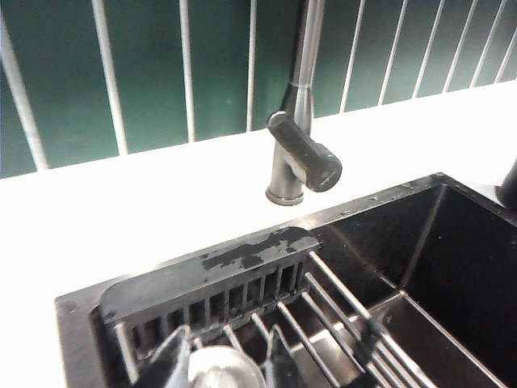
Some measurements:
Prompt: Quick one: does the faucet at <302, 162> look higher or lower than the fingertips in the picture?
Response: In the picture, the faucet at <302, 162> appears higher than the fingertips.

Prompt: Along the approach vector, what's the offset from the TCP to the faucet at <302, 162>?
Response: 25.3 centimetres forward.

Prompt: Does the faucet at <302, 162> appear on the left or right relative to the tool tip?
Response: Going by the photo, right.

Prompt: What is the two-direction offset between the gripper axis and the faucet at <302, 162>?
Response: Shift 4.2 centimetres right and 6.1 centimetres down.

